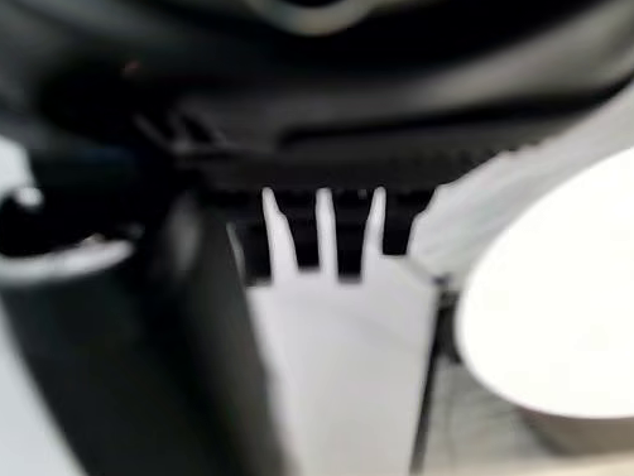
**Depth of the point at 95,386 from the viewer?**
About 3.0 inches.

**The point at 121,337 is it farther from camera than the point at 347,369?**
No.

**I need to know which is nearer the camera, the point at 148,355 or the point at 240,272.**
The point at 148,355.

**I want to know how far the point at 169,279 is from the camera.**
About 3.0 inches.

